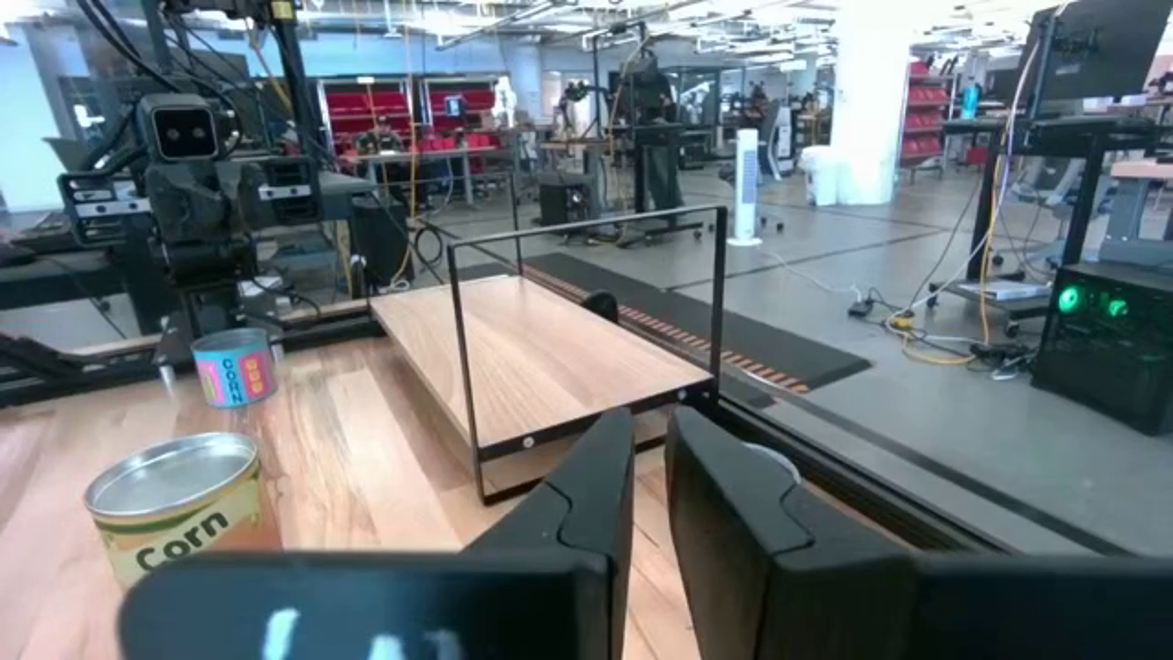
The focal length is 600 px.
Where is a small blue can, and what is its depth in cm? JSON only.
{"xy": [231, 373], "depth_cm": 57.0}
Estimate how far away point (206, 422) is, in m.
0.551
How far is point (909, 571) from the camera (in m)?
0.040
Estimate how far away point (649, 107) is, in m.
4.566
